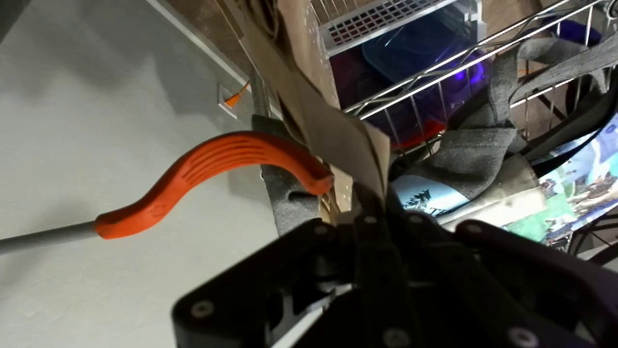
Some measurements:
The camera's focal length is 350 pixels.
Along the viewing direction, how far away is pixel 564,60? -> 32.8 cm
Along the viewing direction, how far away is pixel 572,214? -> 49.8 cm
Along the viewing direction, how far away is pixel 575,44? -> 32.5 cm
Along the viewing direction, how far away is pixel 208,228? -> 80.0 cm
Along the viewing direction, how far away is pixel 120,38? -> 88.0 cm
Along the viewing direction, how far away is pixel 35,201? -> 50.6 cm
